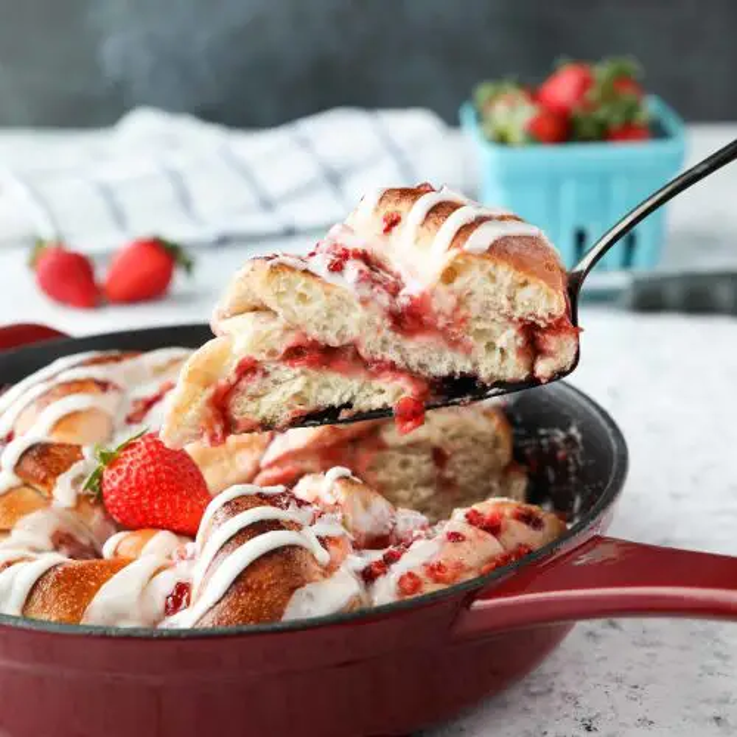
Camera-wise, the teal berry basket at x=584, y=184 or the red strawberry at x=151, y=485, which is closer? The red strawberry.
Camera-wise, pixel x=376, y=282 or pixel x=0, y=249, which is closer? Pixel x=376, y=282.
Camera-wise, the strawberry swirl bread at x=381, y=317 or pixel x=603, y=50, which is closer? The strawberry swirl bread at x=381, y=317.
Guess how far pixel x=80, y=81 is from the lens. Around 155.1 centimetres.
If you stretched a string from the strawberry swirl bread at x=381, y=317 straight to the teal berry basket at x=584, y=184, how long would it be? Around 56.5 centimetres.
